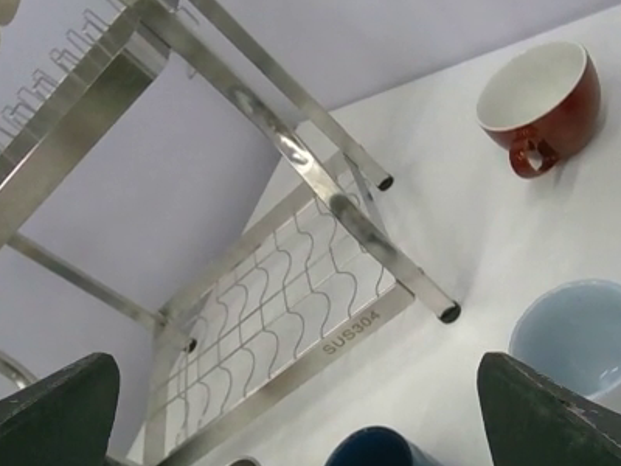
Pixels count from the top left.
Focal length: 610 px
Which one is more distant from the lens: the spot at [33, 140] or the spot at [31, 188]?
spot at [33, 140]
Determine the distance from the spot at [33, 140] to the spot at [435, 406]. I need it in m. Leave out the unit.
0.528
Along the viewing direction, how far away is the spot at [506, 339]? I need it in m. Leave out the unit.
0.519
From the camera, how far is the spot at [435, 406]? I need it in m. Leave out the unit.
0.528
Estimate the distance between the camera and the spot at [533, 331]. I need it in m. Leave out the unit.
0.398
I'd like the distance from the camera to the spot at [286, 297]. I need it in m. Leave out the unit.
0.717
